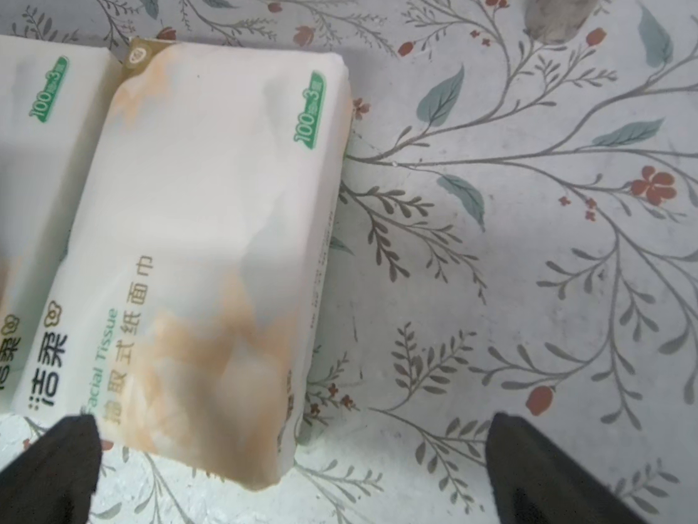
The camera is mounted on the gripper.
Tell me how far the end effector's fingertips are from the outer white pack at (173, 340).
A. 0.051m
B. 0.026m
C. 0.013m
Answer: A
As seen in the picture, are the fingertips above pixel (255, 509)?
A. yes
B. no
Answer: A
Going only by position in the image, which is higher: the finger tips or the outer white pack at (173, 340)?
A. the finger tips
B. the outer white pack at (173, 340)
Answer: B
